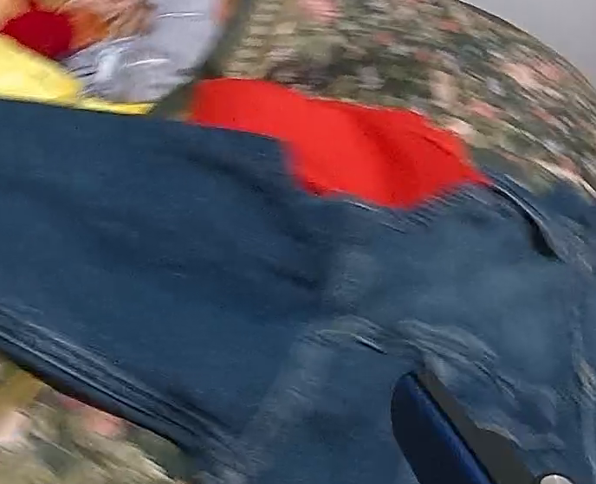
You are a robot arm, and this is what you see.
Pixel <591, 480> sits 10.3 in from the camera.
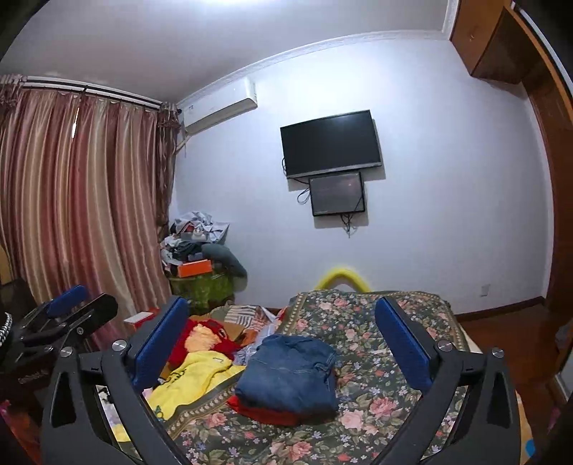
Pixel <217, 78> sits 71.5 in from the camera.
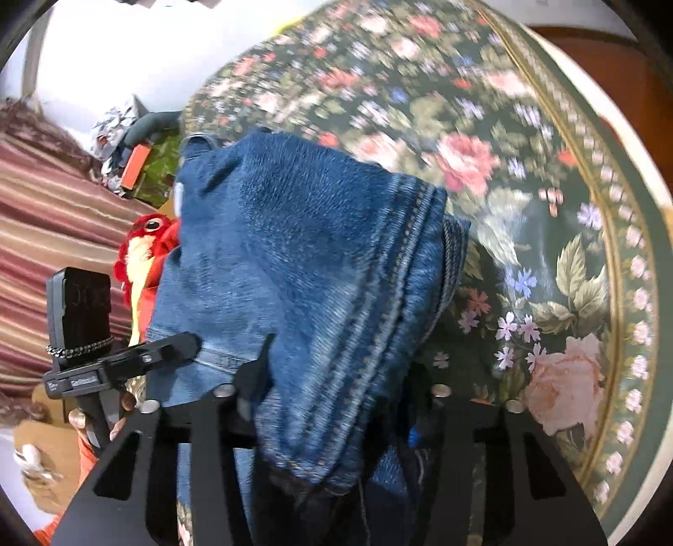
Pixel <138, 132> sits 41.5 in from the camera.
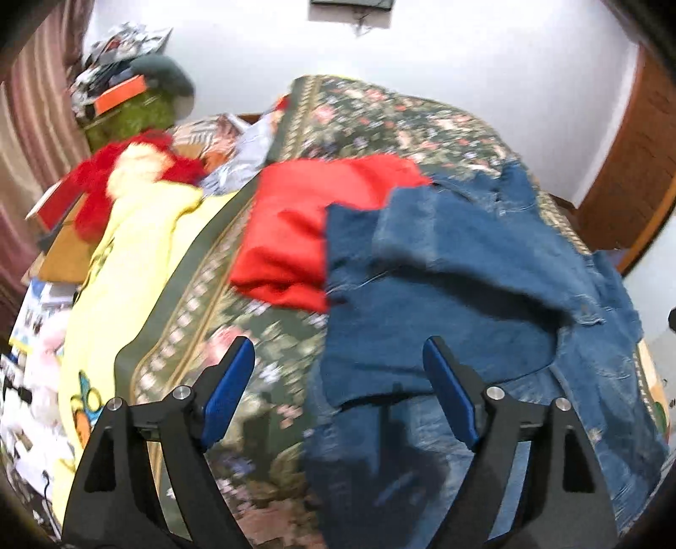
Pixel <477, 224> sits 8.4 in from the camera.
